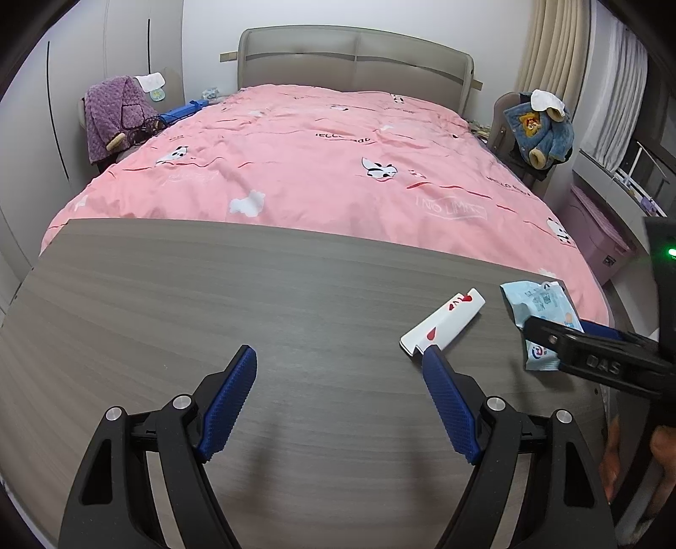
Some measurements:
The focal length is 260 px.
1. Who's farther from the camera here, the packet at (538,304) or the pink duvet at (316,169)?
The pink duvet is the farther one.
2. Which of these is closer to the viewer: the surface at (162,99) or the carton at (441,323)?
Should be the carton at (441,323).
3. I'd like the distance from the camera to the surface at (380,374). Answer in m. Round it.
Around 0.17 m.
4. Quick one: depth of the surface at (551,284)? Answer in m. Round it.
Roughly 0.18 m.
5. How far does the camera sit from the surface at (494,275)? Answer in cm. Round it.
It's about 24 cm away.
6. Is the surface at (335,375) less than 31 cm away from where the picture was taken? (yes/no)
yes
